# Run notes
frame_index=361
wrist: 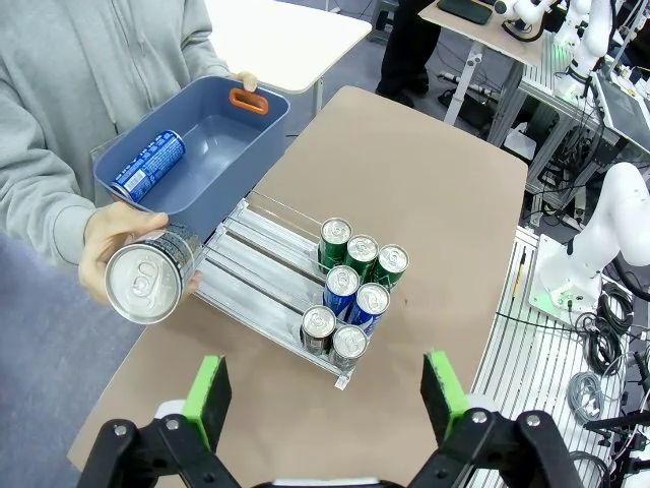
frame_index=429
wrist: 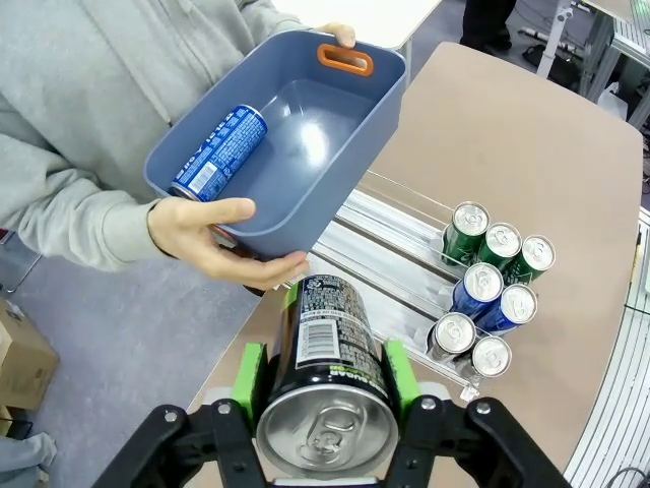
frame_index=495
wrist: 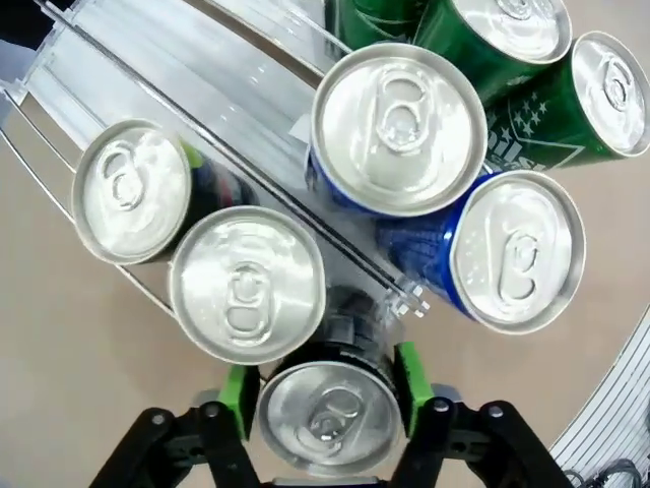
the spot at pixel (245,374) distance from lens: 124 millimetres
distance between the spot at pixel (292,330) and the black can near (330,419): 32 millimetres
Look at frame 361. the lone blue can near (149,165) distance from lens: 500 millimetres
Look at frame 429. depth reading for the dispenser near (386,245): 618 millimetres
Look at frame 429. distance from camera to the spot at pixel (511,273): 484 millimetres
